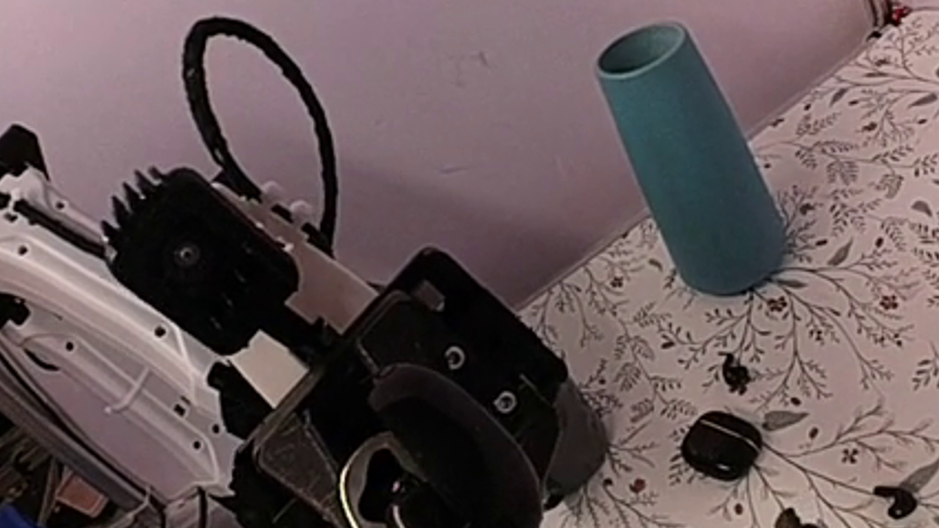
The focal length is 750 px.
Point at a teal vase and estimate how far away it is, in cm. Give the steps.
Location: (690, 157)
Opposite edges: (640, 183), (742, 136)
Span in pixels = sqrt((742 - 640)^2 + (183 - 136)^2) = 112 px
Real span ≈ 8.4 cm
Distance = focal length * real span / span in pixels = 750 * 8.4 / 112 = 56.2 cm
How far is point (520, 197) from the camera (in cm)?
74.9
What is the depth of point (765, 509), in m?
0.44
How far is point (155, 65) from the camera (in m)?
0.58
